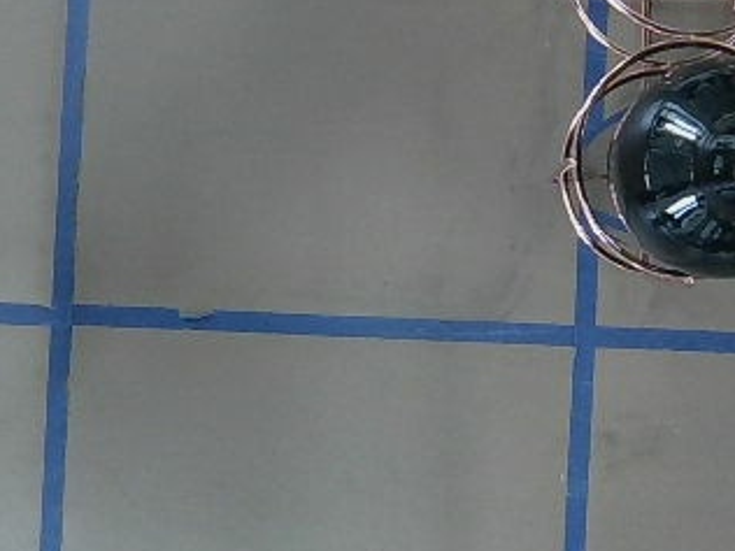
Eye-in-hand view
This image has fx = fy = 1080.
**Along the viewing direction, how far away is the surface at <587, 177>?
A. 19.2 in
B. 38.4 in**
A

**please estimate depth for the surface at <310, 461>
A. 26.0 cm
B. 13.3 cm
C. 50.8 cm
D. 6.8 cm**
C

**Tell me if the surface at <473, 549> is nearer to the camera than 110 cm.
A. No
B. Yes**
B

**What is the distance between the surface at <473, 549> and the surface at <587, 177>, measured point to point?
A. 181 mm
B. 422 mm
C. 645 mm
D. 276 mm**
A

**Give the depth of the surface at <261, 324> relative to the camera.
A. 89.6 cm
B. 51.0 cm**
B

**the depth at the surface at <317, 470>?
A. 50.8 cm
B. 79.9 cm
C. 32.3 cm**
A

